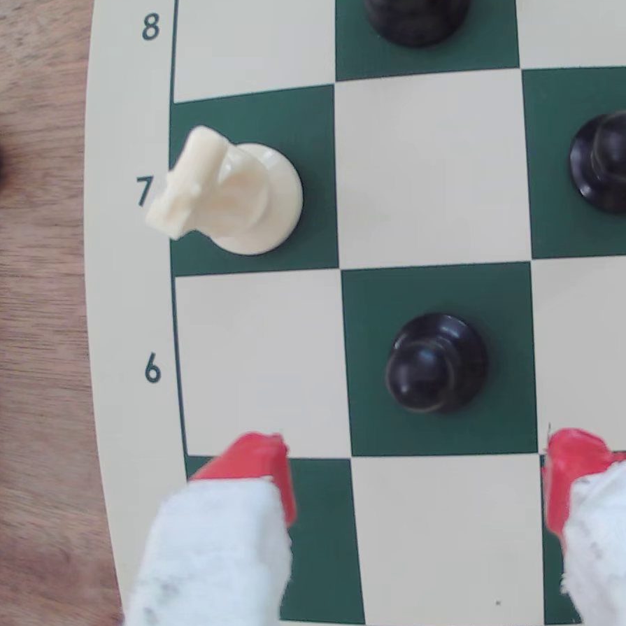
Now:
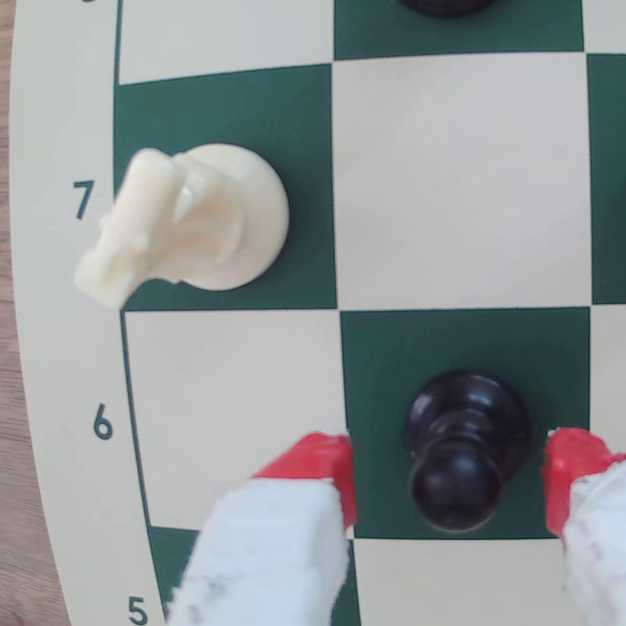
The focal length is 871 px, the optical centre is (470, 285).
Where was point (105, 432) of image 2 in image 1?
[154, 376]
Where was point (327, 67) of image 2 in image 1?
[331, 87]
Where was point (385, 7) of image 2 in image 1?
[373, 41]
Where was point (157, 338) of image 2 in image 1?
[201, 298]
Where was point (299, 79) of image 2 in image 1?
[309, 96]
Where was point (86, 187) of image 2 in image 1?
[147, 181]
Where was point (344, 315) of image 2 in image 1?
[344, 272]
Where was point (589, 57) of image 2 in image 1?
[524, 71]
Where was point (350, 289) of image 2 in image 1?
[349, 253]
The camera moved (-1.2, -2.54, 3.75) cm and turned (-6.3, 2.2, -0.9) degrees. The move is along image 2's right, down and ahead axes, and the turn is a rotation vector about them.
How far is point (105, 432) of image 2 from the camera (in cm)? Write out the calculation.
In image 1: (154, 376)
Lens distortion: too large to triangulate
Estimated depth ≈ 13.2 cm
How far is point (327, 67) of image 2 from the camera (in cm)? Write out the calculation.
In image 1: (331, 87)
Lens distortion: too large to triangulate
Estimated depth ≈ 12.3 cm
